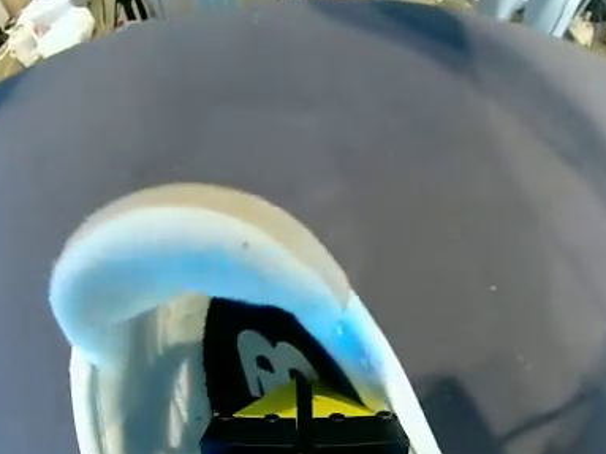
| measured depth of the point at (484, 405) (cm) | 14.1 |
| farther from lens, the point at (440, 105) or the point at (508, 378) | point at (440, 105) |
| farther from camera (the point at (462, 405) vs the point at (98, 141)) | point at (98, 141) |
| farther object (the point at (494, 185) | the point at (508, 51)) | point at (508, 51) |
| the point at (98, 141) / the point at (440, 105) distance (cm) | 23.7 |
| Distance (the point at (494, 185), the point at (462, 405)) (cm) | 13.7 |
